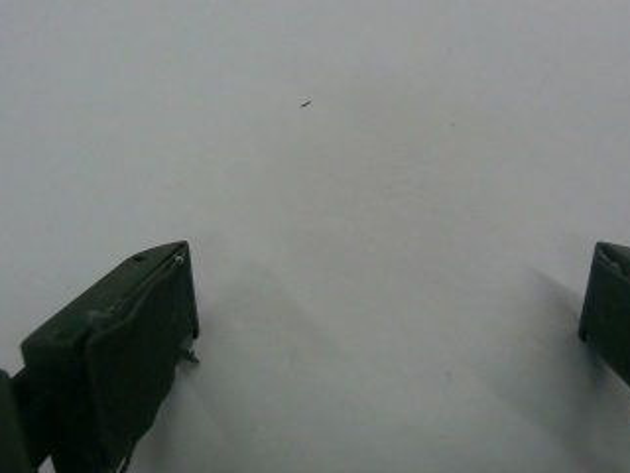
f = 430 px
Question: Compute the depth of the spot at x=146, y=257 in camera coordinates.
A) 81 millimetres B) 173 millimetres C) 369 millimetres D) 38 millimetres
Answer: A

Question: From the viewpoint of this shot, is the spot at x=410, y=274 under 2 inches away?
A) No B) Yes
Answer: A

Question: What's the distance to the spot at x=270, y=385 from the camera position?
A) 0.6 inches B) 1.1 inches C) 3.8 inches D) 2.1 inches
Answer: C

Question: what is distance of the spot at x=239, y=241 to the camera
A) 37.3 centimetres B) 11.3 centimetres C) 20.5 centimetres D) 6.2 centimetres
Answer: B

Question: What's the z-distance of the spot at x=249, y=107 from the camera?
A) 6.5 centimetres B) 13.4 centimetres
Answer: B

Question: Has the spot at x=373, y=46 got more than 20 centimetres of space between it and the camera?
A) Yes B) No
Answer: B

